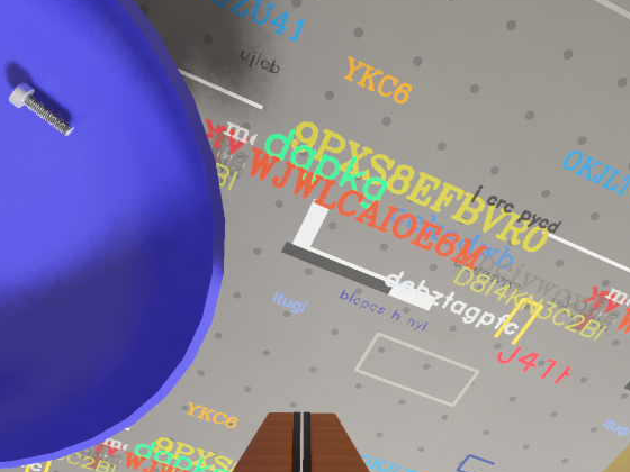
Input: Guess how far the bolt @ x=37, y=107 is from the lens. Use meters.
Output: Depth: 0.16m.
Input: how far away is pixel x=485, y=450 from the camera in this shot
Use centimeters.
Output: 24cm from the camera.
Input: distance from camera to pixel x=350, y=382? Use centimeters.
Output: Looks like 22cm.
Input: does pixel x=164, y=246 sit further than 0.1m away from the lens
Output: Yes.
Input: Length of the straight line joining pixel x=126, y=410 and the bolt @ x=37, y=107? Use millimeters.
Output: 100mm
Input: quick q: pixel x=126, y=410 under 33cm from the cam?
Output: Yes.
